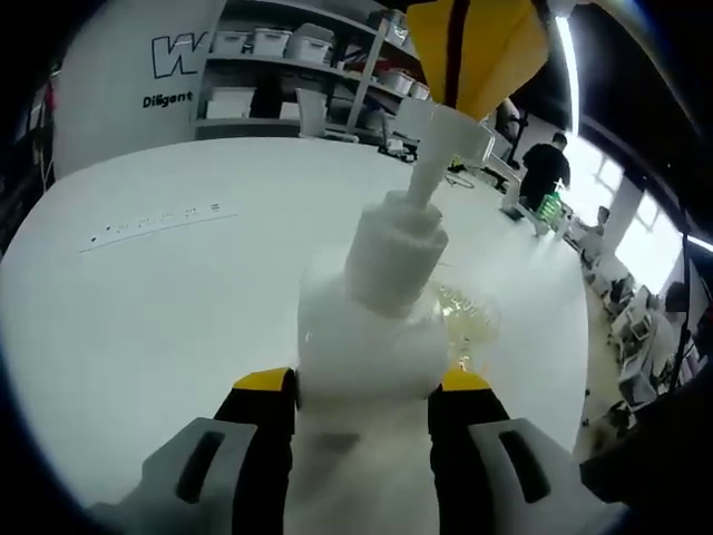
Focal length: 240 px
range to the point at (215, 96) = 133cm
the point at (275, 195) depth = 40cm
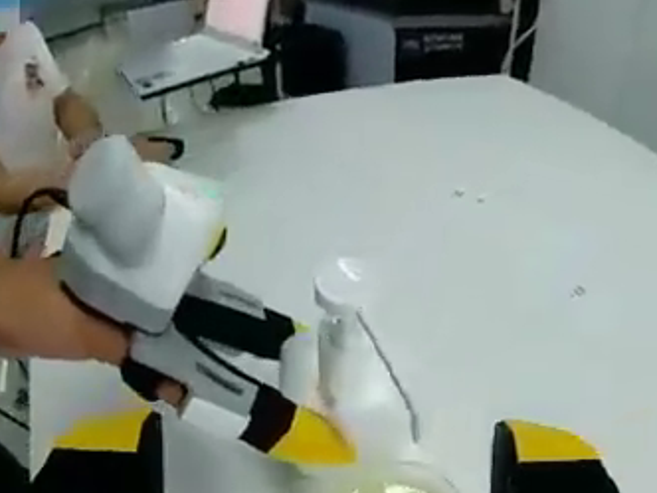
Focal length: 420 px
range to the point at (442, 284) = 46cm
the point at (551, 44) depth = 227cm
